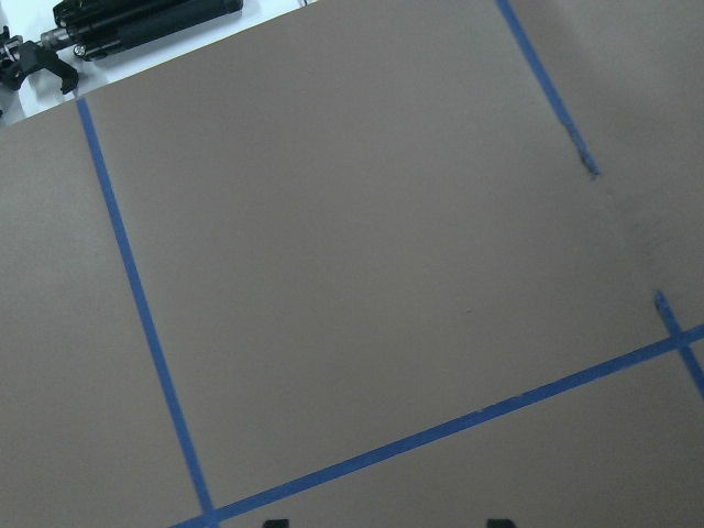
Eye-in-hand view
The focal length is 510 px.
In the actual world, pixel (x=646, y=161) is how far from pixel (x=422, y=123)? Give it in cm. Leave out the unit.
17.5
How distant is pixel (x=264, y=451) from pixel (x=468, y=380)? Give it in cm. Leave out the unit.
16.6
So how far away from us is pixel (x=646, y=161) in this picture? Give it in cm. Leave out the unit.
39.5
